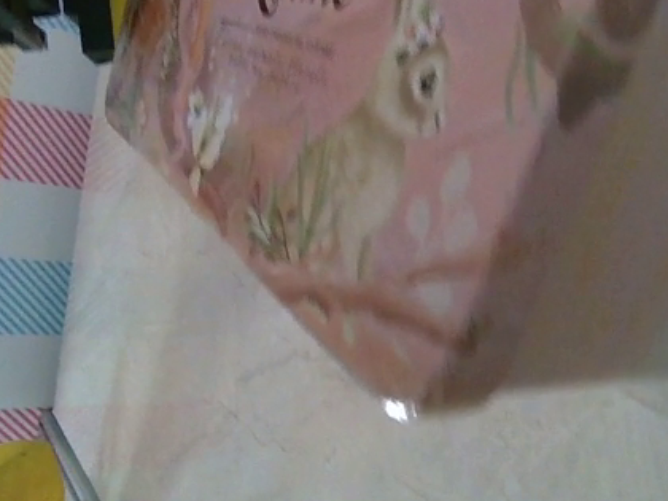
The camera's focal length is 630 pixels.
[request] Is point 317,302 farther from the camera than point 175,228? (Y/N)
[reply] N.
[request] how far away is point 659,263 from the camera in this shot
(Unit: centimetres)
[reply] 12.3
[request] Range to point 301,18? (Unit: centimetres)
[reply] 15.0
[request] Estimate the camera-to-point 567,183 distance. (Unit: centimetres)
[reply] 9.6
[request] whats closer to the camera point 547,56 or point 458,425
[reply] point 547,56
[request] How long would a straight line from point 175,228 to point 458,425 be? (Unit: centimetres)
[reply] 28.9
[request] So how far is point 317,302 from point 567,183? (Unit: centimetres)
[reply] 5.8
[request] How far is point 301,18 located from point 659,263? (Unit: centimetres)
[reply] 9.8
